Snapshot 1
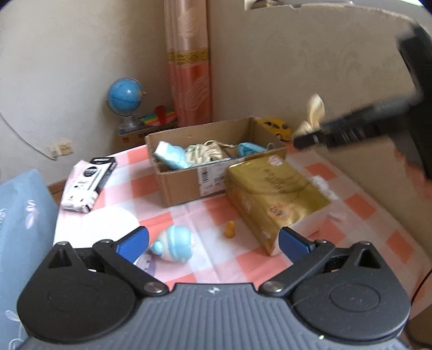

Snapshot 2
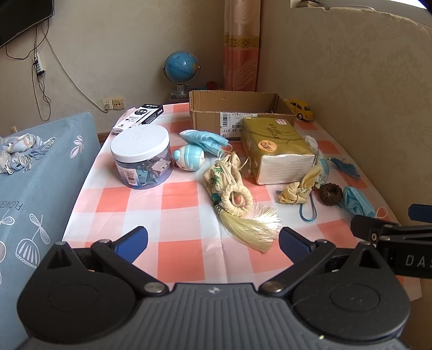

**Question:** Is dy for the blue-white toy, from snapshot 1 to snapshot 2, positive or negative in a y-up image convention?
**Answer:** positive

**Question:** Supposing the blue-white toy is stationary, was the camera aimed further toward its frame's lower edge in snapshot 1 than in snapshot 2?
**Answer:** no

